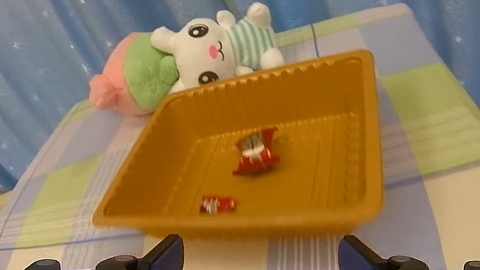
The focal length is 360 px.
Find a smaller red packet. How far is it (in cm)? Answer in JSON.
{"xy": [218, 204], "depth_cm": 35.4}
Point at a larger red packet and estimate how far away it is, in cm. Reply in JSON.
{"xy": [256, 156], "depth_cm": 36.3}
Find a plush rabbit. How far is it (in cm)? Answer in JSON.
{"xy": [210, 52], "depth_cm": 49.8}
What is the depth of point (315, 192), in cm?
33.5
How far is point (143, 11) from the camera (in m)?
0.75
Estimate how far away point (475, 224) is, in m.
0.25
